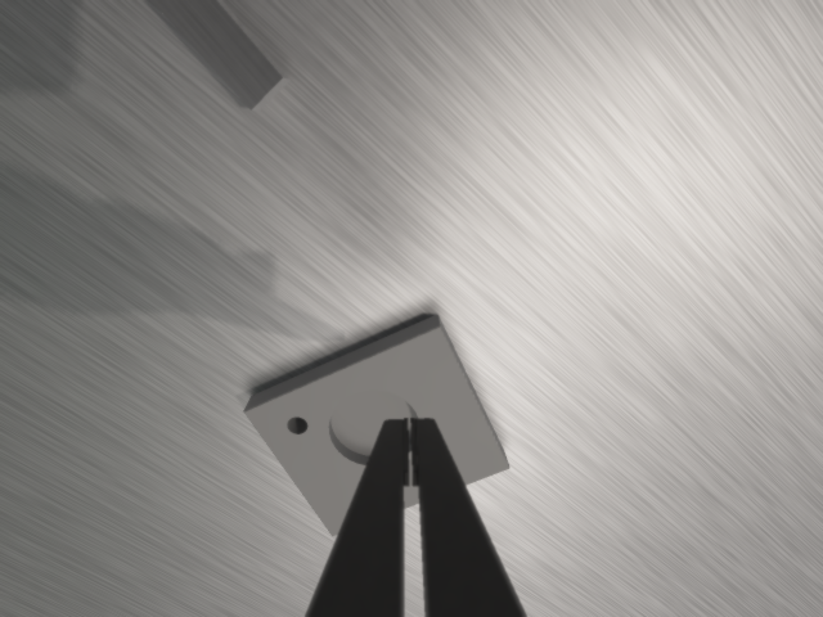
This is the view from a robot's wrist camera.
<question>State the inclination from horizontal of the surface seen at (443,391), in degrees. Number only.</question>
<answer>0</answer>
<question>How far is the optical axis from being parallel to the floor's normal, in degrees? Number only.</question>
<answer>22</answer>
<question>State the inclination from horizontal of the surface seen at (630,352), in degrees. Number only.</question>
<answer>0</answer>
